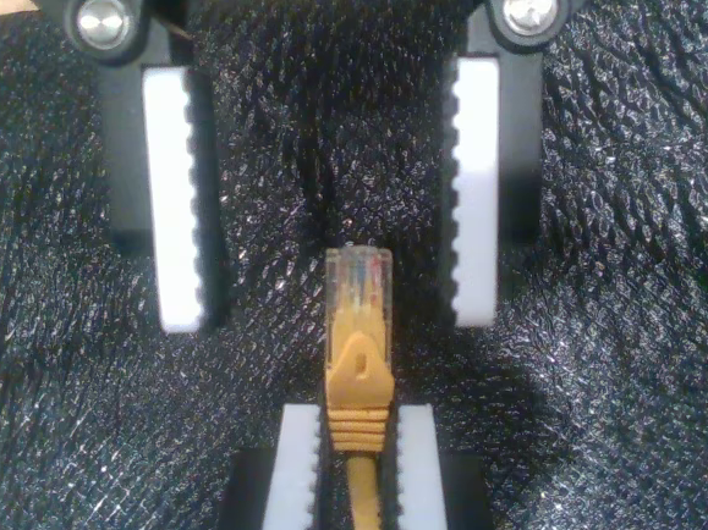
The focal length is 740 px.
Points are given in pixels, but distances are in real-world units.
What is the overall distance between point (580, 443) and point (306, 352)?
13.9 centimetres

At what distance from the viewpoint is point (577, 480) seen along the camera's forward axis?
0.349 m

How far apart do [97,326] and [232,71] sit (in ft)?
0.511

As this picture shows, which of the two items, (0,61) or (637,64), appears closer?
(637,64)

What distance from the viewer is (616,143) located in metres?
0.370

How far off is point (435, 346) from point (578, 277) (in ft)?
0.254

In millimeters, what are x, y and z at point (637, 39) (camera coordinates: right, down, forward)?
(143, -114, 377)

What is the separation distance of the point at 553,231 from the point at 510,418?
0.309 feet

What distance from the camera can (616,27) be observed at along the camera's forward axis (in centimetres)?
38.0

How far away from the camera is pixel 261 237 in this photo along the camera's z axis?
15.40 inches

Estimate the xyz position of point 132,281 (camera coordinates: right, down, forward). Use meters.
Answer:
(-0.118, 0.009, 0.401)

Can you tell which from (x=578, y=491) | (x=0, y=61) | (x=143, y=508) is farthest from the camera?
(x=0, y=61)

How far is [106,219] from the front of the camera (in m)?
0.408

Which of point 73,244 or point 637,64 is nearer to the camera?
point 637,64

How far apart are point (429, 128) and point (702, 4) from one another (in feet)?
0.491

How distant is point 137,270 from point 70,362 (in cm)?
6.0

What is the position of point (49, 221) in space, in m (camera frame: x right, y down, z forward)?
(-0.167, -0.024, 0.414)

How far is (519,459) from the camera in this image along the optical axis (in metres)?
0.216

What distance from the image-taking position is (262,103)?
401 mm

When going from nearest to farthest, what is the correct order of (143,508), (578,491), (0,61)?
(578,491) < (143,508) < (0,61)

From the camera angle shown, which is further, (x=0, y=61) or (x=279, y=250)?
(x=0, y=61)

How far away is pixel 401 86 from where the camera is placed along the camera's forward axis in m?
0.391

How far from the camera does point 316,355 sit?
14.86 inches
